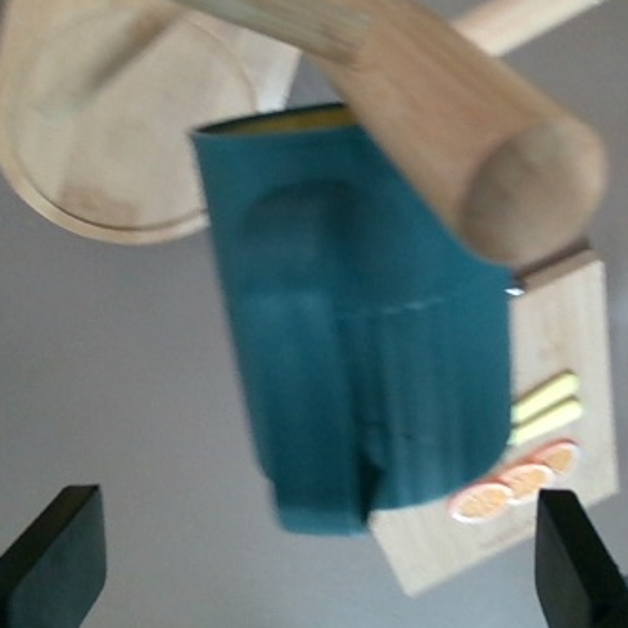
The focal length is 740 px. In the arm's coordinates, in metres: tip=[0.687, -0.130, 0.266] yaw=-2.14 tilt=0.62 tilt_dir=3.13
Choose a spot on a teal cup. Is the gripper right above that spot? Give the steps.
Teal cup: pixel (369, 322)
Where the gripper would land: (319, 531)
Gap right in the picture ≈ 0.016 m
Gap up in the picture ≈ 0.049 m
Picture right, in the arm's axes = (cos(yaw), sin(yaw)) = (cos(-2.14), sin(-2.14)) = (-0.539, -0.842)
Picture up, in the arm's axes = (-sin(yaw), cos(yaw)) = (0.842, -0.539)
Move = gap right · picture right + gap up · picture up = 0.016 · (-0.539, -0.842) + 0.049 · (0.842, -0.539) = (0.033, -0.040) m
Target = tip + move = (0.687, -0.130) + (0.033, -0.040) = (0.720, -0.170) m
Length of the move = √(0.033² + (-0.040)²) = 0.052 m
Lined up (within 0.02 m)? 0.052 ≥ 0.02, so no
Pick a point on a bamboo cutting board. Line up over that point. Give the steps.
Bamboo cutting board: pixel (104, 74)
Where the gripper would land: (319, 531)
Gap right in the picture ≈ -0.021 m
Gap up in the picture ≈ 0.020 m
Picture right, in the arm's axes = (cos(yaw), sin(yaw)) = (cos(-2.14), sin(-2.14)) = (-0.539, -0.842)
Picture up, in the arm's axes = (-sin(yaw), cos(yaw)) = (0.842, -0.539)
Move = gap right · picture right + gap up · picture up = -0.021 · (-0.539, -0.842) + 0.020 · (0.842, -0.539) = (0.028, 0.007) m
Target = tip + move = (0.687, -0.130) + (0.028, 0.007) = (0.715, -0.123) m
Length of the move = √(0.028² + 0.007²) = 0.029 m
Lined up to begin with (within 0.02 m)? 0.029 ≥ 0.02, so no
